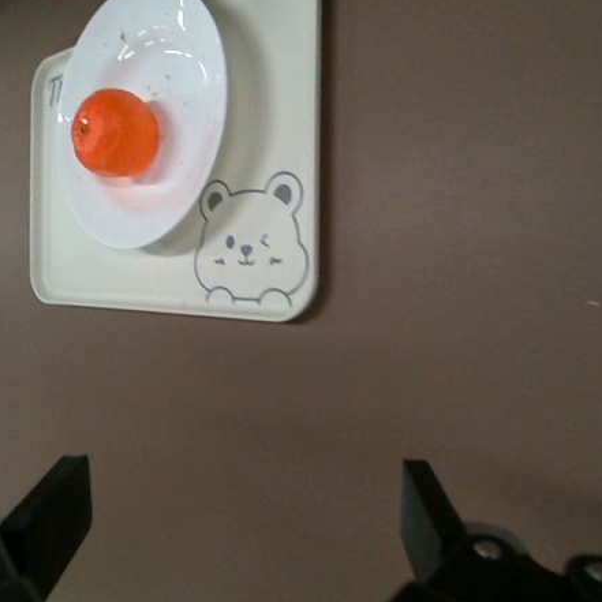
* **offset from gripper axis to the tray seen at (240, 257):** Left by 2.1 centimeters, up by 4.7 centimeters.
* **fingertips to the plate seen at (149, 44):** Left by 10.9 centimeters, up by 23.5 centimeters, forward by 34.3 centimeters.
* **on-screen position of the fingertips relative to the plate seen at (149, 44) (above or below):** Below.
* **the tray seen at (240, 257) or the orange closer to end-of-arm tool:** The tray.
